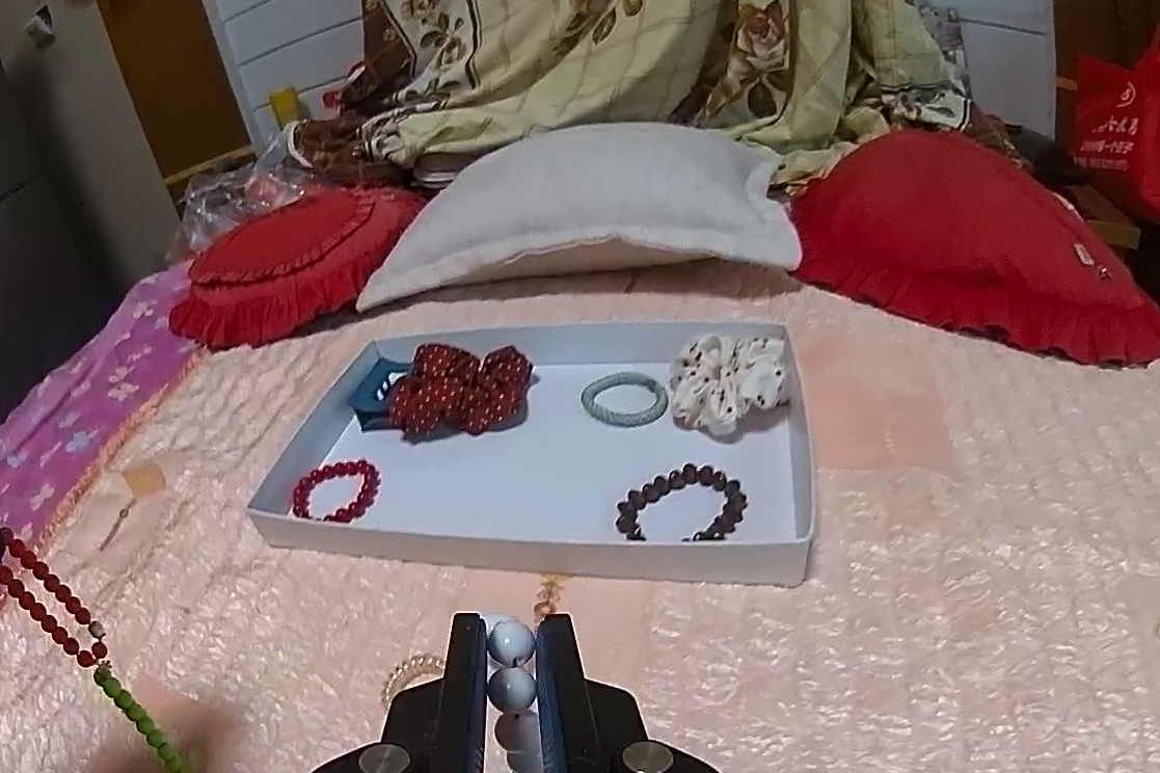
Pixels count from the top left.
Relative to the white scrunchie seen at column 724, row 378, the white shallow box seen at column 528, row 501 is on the left in the image.
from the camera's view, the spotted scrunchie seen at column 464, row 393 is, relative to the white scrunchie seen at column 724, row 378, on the left.
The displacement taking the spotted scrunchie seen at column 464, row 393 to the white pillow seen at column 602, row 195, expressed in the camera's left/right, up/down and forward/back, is 0.115m to the right, 0.187m up and 0.080m forward.
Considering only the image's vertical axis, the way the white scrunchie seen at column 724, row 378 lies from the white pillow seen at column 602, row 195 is down.
